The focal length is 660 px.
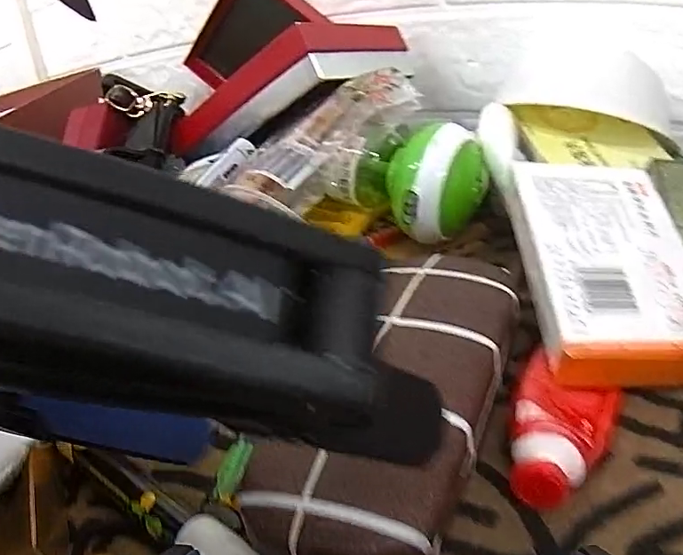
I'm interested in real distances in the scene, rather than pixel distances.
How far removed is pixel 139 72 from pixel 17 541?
18.83 inches

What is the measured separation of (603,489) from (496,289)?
86 millimetres

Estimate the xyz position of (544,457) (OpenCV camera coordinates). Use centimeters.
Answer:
(6.0, 5.2, 18.3)

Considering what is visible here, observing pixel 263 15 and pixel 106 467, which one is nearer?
pixel 106 467

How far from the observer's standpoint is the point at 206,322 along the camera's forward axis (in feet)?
0.218

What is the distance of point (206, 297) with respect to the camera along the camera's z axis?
0.218 ft

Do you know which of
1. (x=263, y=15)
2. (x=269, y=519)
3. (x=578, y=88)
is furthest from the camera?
(x=263, y=15)

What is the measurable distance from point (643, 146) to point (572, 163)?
0.148ft

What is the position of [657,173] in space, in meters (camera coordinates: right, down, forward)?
(0.141, -0.052, 0.275)

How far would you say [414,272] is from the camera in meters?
0.255

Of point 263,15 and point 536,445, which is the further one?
point 263,15

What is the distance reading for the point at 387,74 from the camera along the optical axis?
335mm

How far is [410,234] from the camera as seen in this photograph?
32.4 centimetres

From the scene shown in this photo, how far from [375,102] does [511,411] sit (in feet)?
0.584

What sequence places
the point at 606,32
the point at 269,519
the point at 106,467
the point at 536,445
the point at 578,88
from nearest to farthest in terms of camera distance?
the point at 269,519 < the point at 536,445 < the point at 106,467 < the point at 578,88 < the point at 606,32

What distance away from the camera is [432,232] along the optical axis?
0.318 meters

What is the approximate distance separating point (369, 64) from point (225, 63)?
0.557 ft

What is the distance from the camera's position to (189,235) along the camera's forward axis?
2.57 inches

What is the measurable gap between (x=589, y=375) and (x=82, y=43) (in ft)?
1.877

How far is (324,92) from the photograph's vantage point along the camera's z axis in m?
0.367

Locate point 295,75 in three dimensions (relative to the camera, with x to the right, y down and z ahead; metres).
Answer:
(-0.026, -0.113, 0.357)

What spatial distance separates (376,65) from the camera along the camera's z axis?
38.7cm

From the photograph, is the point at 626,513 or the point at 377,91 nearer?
the point at 626,513
